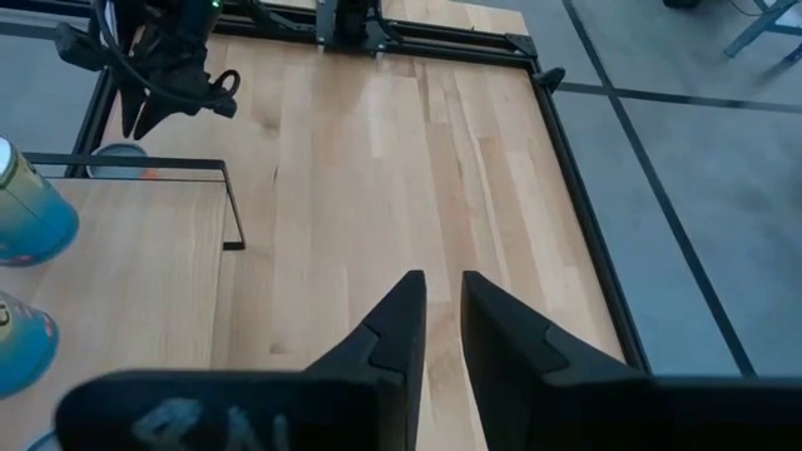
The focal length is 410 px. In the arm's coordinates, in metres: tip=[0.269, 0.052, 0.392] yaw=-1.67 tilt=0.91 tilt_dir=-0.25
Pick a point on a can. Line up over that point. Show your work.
Can: pixel (38, 214)
Where the gripper would land: (340, 422)
Offset right in the picture ≈ -0.248 m
Offset up in the picture ≈ 0.119 m
Picture right, in the arm's axes = (cos(yaw), sin(yaw)) = (cos(-1.67), sin(-1.67)) = (-0.099, -0.995)
Picture up, in the arm's axes = (-sin(yaw), cos(yaw)) = (0.995, -0.099)
Move = offset right × picture right + offset up × picture up = -0.248 × (-0.099, -0.995) + 0.119 × (0.995, -0.099) = (0.143, 0.235) m
Target = tip + move = (0.269, 0.052) + (0.143, 0.235) = (0.412, 0.287) m
Length of the move = √(0.143² + 0.235²) = 0.275 m
Lined up before moving (within 0.02 m)? 0.275 ≥ 0.02, so no
